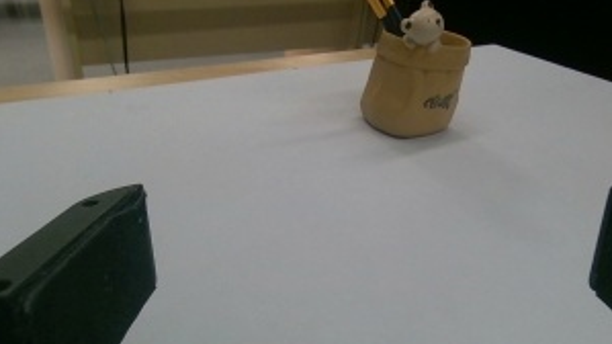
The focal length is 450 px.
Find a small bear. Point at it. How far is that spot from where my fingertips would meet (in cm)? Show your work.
Where the fingertips would meet: at (363, 224), depth ~ 11.4 cm
Small bear: at (422, 27), depth ~ 32.3 cm
Forward = object depth - fingertip depth = 32.3 - 11.4 = 20.9 cm
Right of the fingertips ~ 6.1 cm
Down from the fingertips ~ -12.9 cm
Total distance = sqrt(forward**2 + right**2 + down**2) = sqrt(20.9**2 + 6.1**2 + (-12.9)**2) = 25.3 cm
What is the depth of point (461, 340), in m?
0.200
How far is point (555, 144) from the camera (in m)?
0.403
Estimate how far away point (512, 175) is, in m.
0.342
